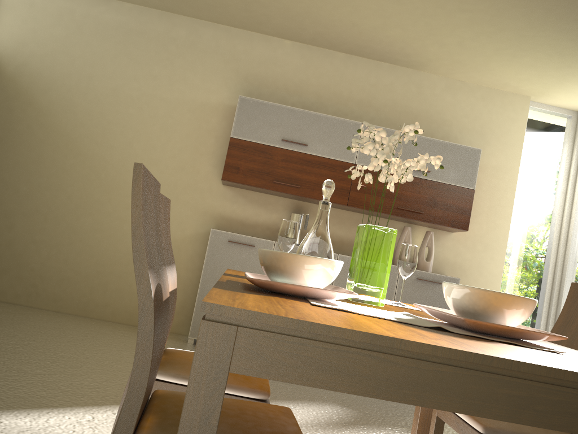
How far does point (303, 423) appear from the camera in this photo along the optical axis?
2801 millimetres

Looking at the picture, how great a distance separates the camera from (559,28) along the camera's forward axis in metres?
3.81

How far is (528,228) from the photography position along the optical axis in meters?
5.17

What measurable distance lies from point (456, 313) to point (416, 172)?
3.48 metres

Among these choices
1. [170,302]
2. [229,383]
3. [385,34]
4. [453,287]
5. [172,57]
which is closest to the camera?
[453,287]

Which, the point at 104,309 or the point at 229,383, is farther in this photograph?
the point at 104,309

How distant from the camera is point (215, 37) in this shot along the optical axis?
16.0 ft

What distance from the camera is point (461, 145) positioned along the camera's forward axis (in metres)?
4.68

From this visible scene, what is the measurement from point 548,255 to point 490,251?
0.69m

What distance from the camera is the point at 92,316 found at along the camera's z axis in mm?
4598

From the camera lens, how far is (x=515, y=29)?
3.95m

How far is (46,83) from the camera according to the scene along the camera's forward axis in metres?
4.70

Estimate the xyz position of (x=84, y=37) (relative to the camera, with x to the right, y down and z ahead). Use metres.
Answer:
(-1.95, -1.71, 4.76)

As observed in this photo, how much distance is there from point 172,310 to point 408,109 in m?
3.85

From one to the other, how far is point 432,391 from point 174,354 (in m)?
1.15

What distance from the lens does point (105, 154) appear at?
4.70 m

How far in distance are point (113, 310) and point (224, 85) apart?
2.37 metres

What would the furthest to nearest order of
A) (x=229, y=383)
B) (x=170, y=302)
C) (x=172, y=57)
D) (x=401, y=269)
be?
(x=172, y=57) → (x=401, y=269) → (x=170, y=302) → (x=229, y=383)

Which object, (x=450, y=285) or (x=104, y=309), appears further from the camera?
(x=104, y=309)

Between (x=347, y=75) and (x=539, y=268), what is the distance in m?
2.78

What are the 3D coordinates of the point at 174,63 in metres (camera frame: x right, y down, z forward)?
(-1.11, -1.48, 4.82)

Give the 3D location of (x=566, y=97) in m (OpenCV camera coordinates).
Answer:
(2.77, -1.19, 4.99)

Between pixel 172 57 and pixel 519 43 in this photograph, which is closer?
pixel 519 43
